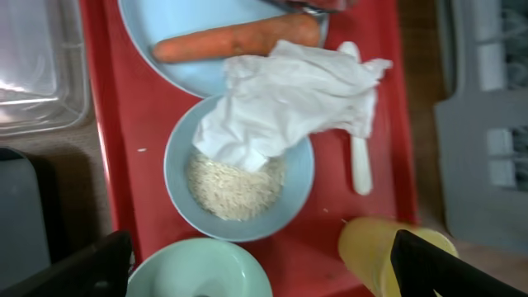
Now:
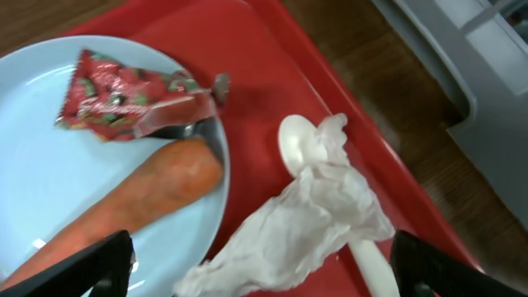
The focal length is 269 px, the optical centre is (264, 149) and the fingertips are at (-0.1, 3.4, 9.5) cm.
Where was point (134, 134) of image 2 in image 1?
out of view
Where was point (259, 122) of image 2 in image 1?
[340, 35]
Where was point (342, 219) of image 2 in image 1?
[353, 109]
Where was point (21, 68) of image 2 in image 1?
out of view
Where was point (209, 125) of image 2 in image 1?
[323, 18]
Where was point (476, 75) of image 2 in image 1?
[470, 72]
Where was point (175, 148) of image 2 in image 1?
[304, 17]
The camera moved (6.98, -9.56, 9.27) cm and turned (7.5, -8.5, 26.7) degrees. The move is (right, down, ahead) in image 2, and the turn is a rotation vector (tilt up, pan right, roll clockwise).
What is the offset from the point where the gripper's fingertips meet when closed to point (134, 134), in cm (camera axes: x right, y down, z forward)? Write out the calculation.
Match in image 1: out of view, so can't triangulate
Depth by eye ≈ 15.9 cm
Right of the camera = (x - centre x) × depth / focal length = (134 - 264) × 15.9 / 269 = -7.7 cm
Down from the camera = (y - centre y) × depth / focal length = (134 - 149) × 15.9 / 269 = -0.9 cm
From the fingertips = (right, down, depth) - fingertips = (-7.7, -0.9, 15.9) - (-0.1, 3.4, 9.5) = (-7.6, -4.3, 6.4) cm
Would the fingertips close on that exact spot? no
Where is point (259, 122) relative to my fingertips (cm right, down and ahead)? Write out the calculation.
Match in image 1: (340, 35)
Lens distortion: small
With the camera's turn undone = (340, 35) rotated by (-7.5, 8.5, -26.7) degrees = (327, 40)
Parallax in y = 40 - 122 = -82 px
Pixels from centre = 40 - 149 = -109 px
Depth = (focal length × move down - pixels from centre × move ahead) / parallax = (269 × (-9.56) - (-109) × 9.27) / (-82) = (-2571.64 - (-1010.43)) / (-82) = -1561.21 / (-82) = 19.0 cm
Right of the camera = (x - centre x) × depth / focal length = (259 - 264) × 19.0 / 269 = -0.4 cm
Down from the camera = (y - centre y) × depth / focal length = (122 - 149) × 19.0 / 269 = -1.9 cm
From the fingertips = (right, down, depth) - fingertips = (-0.4, -1.9, 19.0) - (-0.1, 3.4, 9.5) = (-0.3, -5.3, 9.5) cm
Would the fingertips close on that exact spot? no
